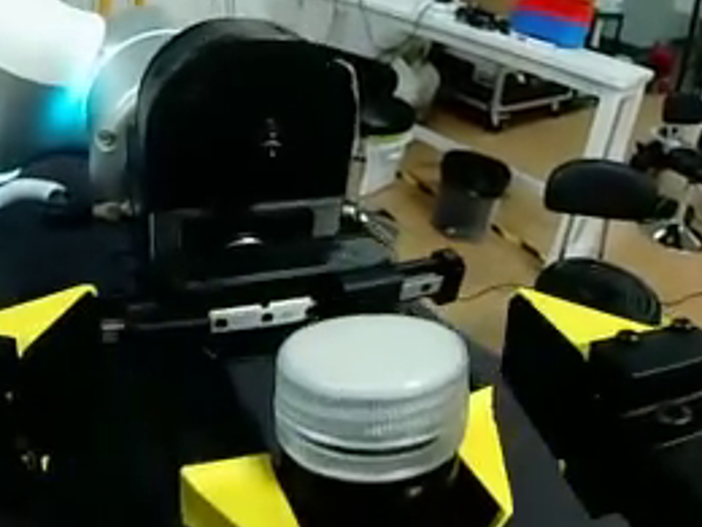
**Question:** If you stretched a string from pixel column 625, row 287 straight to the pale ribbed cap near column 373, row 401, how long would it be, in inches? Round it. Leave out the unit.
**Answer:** 52

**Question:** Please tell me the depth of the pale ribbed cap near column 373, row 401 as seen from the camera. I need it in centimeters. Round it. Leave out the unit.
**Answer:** 10

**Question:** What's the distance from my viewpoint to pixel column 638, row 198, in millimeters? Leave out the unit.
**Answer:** 1241

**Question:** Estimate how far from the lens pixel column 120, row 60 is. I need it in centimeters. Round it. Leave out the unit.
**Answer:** 26

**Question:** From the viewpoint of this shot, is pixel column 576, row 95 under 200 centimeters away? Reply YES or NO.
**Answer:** NO

